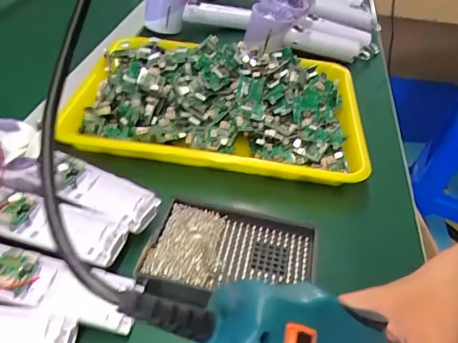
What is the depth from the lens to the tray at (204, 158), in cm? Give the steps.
Edges: (59, 111), (369, 153)
Real span across the line of sight ≈ 37.8 cm
Span in the image = √((369 - 59)² + (153 - 111)²) = 313 px
Focal length ≈ 420 px
Depth = focal length × real span / span in the image = 420 × 37.8 / 313 = 50.7 cm
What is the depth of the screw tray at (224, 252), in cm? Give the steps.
Edges: (146, 244), (312, 279)
Real span across the line of sight ≈ 14.0 cm
Span in the image = √((312 - 146)² + (279 - 244)²) = 170 px
Depth = focal length × real span / span in the image = 420 × 14.0 / 170 = 34.6 cm
